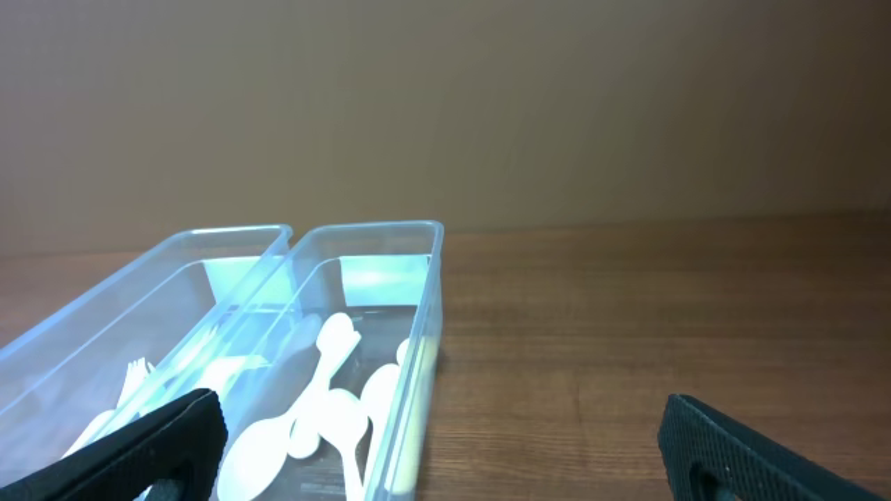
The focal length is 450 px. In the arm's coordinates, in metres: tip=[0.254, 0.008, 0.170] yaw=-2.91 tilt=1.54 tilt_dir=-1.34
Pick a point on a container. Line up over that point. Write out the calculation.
Container: at (169, 299)
Going straight down, the gripper lands: below the picture
Offset right in the picture ≈ -0.276 m
Offset up in the picture ≈ 0.295 m
Picture right, in the arm's axes = (cos(yaw), sin(yaw)) = (cos(-2.91), sin(-2.91)) = (-0.973, -0.230)
Picture up, in the arm's axes = (-sin(yaw), cos(yaw)) = (0.230, -0.973)
Move = offset right * picture right + offset up * picture up = -0.276 * (-0.973, -0.230) + 0.295 * (0.230, -0.973) = (0.336, -0.224) m
New position = tip + move = (0.254, 0.008) + (0.336, -0.224) = (0.590, -0.216) m
Distance to move = sqrt(0.336^2 + (-0.224)^2) = 0.404 m
Lined up before moving (within 0.02 m)? 0.404 >= 0.02, so no
